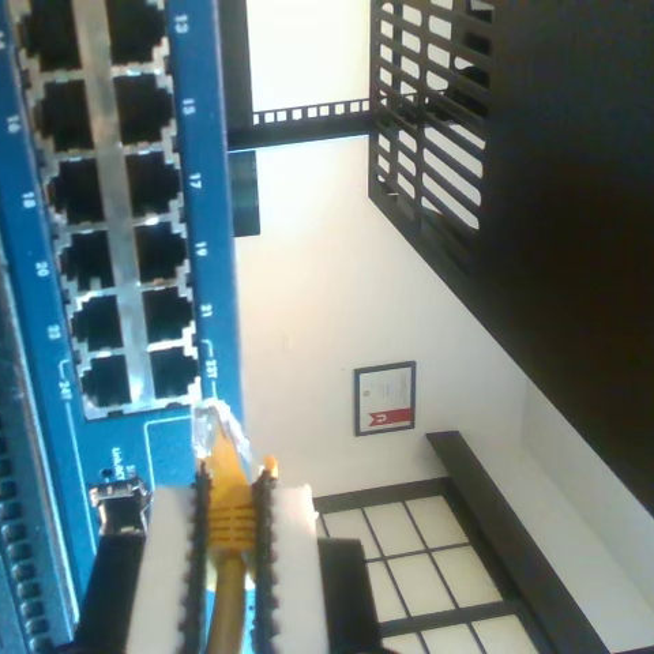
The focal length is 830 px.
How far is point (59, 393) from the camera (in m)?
0.174
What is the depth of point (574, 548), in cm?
347.5
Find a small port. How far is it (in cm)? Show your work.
Pixel: (143, 102)
Edge pixels: (141, 75), (149, 141)
Size in pixels = √((149 - 141)² + (141 - 75)²) = 66 px
True size ≈ 1.2 cm
Distance = focal length · true size / size in pixels = 830 · 1.2 / 66 = 15.1 cm
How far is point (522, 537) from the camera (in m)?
3.488
